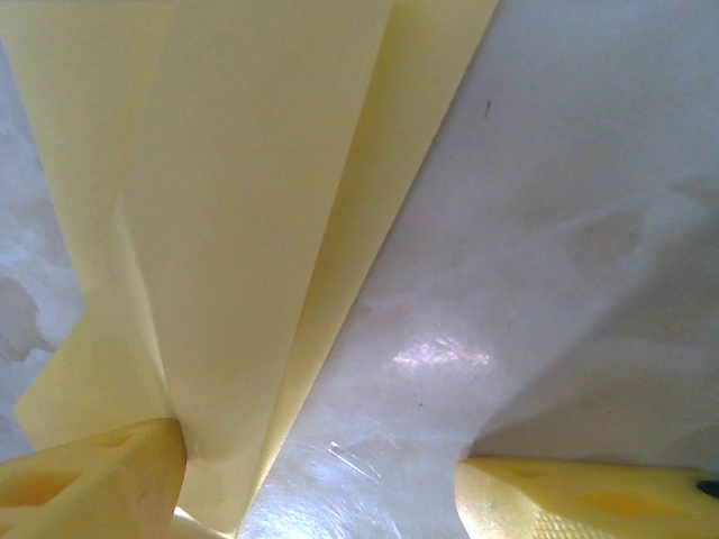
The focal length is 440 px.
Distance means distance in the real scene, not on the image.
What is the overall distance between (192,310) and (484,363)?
2.07 inches

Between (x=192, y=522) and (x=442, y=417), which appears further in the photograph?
(x=192, y=522)

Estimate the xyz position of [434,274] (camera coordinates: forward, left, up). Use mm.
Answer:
(66, -11, 0)

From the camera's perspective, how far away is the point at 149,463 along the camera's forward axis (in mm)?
81

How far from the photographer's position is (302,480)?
0.326 feet

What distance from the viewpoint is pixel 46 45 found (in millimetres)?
72

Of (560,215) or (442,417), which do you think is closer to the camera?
(560,215)

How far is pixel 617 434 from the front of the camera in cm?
6.6

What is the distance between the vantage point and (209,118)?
0.066 metres

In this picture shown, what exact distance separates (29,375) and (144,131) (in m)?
0.099

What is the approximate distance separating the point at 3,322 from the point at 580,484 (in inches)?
5.64

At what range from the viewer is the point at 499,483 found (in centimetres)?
6.9

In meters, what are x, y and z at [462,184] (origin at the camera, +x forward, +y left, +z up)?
(0.059, -0.014, 0.012)

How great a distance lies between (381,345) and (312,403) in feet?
0.074

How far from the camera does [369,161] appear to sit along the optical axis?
6.0cm

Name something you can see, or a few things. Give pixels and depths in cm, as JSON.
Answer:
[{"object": "paper", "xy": [247, 202], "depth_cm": 6.9}]

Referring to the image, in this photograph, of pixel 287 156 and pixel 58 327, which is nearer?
pixel 287 156

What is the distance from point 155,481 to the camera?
0.274 feet
